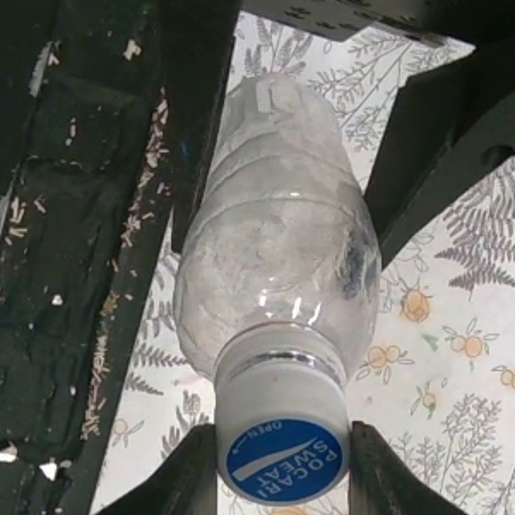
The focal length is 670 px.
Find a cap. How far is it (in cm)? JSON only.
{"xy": [283, 420], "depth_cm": 13.6}
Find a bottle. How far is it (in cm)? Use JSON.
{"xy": [279, 271], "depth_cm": 17.1}
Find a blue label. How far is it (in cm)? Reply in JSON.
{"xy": [283, 462], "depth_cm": 14.1}
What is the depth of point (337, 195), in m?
0.19
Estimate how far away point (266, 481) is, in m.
0.14
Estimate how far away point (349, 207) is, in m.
0.19
